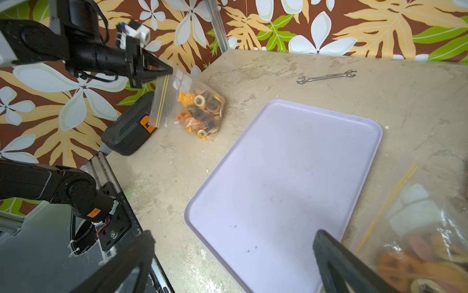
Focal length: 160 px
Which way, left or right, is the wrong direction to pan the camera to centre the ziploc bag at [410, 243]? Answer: left
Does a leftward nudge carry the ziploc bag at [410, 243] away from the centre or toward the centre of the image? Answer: toward the centre
